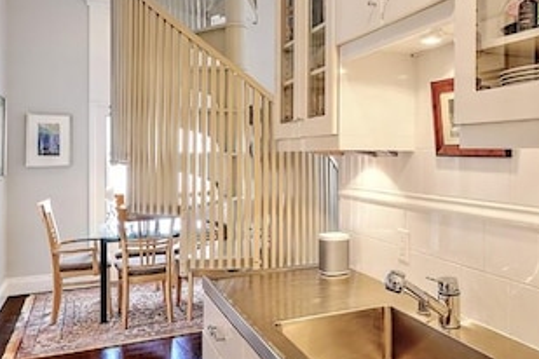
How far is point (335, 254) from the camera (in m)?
1.970
